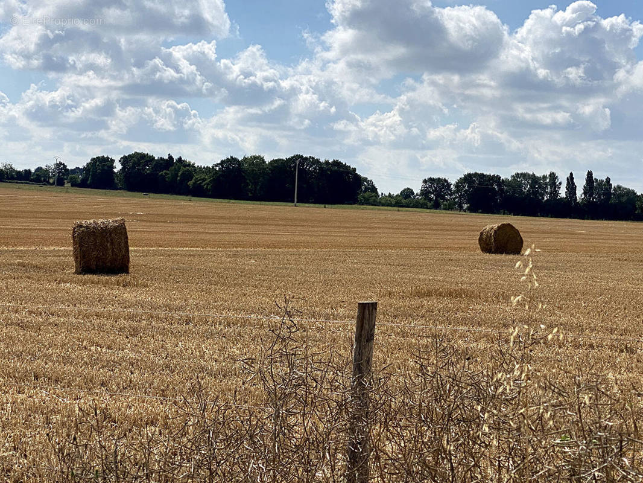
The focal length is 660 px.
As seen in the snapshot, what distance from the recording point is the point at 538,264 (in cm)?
2358

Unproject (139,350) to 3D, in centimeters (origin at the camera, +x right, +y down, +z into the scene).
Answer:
(-236, 141, 851)

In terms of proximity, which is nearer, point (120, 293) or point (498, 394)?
point (498, 394)

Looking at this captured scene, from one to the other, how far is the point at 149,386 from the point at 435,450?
3.99 m

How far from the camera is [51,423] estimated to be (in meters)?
5.80

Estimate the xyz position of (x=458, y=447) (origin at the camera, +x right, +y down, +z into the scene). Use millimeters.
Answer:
(831, 1244, 3975)

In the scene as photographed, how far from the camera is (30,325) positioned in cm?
986

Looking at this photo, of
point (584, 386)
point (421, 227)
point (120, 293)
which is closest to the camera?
point (584, 386)

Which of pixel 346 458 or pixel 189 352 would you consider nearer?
pixel 346 458

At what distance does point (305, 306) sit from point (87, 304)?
3.98 m

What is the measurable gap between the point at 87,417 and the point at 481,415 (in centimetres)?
322

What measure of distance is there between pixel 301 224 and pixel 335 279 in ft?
117

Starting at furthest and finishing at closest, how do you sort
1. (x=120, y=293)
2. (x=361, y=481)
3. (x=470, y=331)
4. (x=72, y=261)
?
(x=72, y=261) → (x=120, y=293) → (x=470, y=331) → (x=361, y=481)

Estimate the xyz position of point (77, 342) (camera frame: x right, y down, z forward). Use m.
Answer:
(-3.29, 1.36, 8.84)

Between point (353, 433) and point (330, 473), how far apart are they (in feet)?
1.05

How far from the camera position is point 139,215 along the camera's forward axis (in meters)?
52.9

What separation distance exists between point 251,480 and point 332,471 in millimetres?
496

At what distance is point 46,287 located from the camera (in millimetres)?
13789

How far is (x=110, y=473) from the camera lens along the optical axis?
4.09m

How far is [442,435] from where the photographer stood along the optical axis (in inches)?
158

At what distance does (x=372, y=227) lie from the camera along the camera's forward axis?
5325 cm

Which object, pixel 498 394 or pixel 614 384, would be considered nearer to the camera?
pixel 498 394

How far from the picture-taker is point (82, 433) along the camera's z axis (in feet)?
17.9
